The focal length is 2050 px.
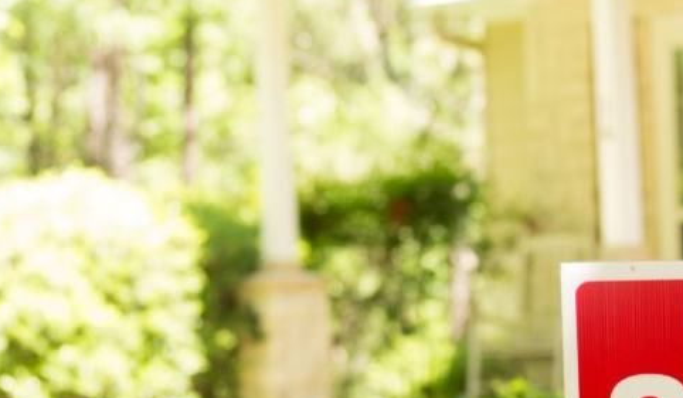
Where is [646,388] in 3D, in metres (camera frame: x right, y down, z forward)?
(0.78, 0.49, 5.27)

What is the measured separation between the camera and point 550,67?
51.8 feet

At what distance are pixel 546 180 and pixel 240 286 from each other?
2.67m

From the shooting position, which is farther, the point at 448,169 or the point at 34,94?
the point at 34,94

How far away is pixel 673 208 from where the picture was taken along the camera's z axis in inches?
600

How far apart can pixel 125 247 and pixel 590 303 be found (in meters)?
11.7

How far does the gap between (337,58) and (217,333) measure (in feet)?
69.1

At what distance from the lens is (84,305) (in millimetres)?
16418

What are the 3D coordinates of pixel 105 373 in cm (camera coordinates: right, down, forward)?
(-189, 139, 1631)

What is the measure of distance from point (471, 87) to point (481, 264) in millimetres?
21868

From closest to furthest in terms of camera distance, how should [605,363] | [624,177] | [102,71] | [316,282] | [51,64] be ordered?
[605,363] → [624,177] → [316,282] → [102,71] → [51,64]

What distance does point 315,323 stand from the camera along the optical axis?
50.3 ft

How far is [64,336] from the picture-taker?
16.3 metres

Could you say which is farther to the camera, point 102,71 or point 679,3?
point 102,71

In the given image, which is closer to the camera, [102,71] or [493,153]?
[493,153]

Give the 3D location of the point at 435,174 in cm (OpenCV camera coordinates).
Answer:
(76, -19, 1657)

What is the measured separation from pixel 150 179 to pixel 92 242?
16563 mm

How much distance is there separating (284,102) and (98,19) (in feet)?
31.7

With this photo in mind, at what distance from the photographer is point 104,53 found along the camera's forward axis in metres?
24.3

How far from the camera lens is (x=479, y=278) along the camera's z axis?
1680 cm

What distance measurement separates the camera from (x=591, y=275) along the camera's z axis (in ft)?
17.2

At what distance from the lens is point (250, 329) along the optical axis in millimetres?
16391

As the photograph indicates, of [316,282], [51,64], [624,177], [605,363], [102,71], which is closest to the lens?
[605,363]
